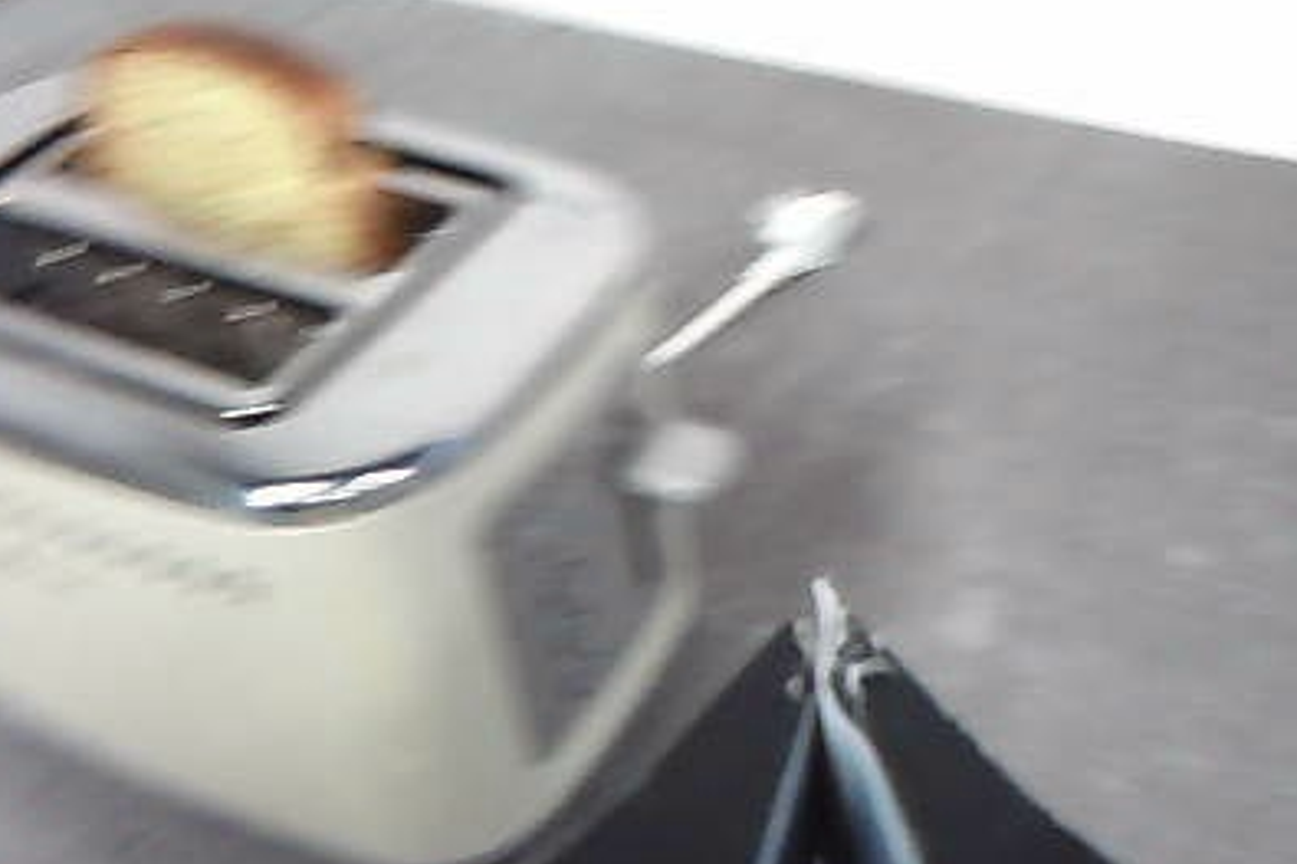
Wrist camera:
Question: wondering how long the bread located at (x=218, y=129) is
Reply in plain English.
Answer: Roughly 10 cm at its longest.

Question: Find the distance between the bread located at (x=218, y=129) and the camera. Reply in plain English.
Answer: It's roughly 44 cm from the lens.

